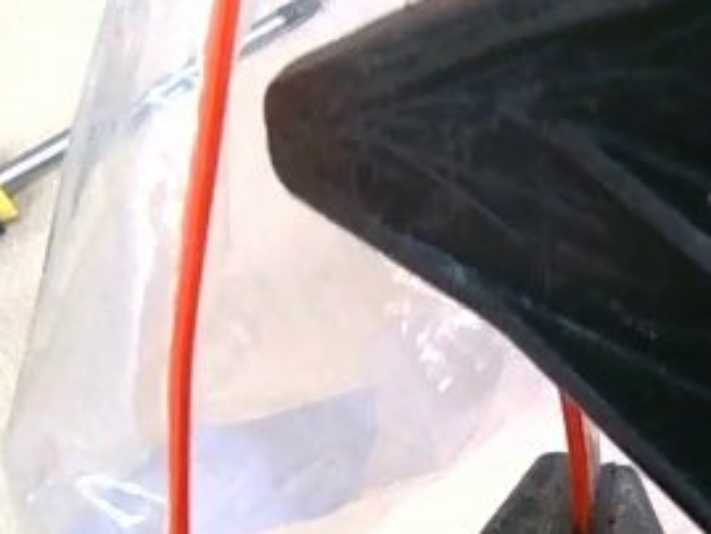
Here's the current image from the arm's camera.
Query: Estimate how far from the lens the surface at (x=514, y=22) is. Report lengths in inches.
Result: about 3.2 inches
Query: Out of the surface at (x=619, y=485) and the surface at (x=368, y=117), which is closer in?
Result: the surface at (x=368, y=117)
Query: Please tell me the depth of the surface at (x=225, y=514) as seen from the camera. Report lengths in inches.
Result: about 13.0 inches
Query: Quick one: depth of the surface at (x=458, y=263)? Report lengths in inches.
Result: about 4.0 inches
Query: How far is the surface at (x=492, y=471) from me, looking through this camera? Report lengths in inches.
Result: about 13.6 inches
